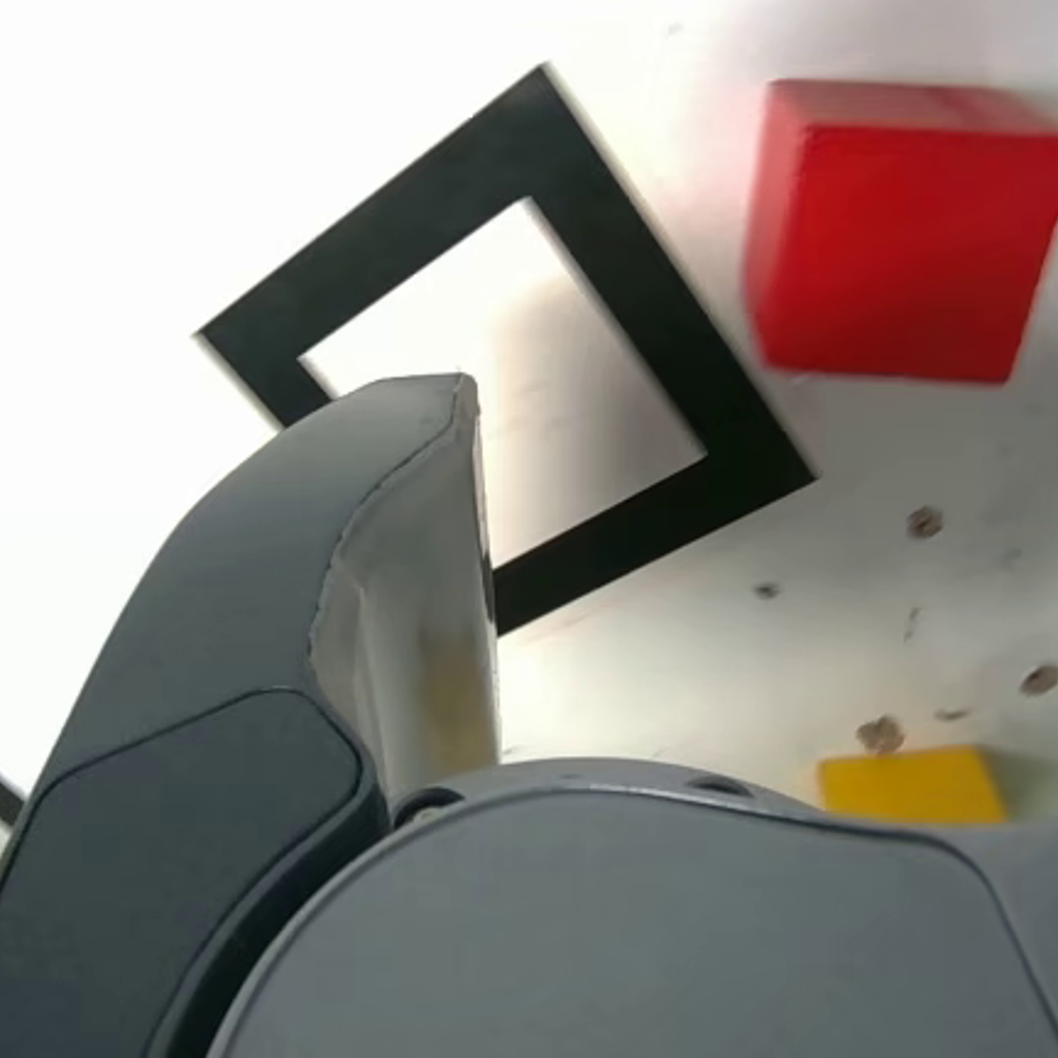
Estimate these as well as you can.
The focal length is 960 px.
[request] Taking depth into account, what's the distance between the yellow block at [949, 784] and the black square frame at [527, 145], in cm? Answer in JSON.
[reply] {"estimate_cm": 18.9}
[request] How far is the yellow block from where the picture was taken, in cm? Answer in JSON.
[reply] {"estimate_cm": 24.1}
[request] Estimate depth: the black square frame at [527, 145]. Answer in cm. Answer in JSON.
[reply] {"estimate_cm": 18.6}
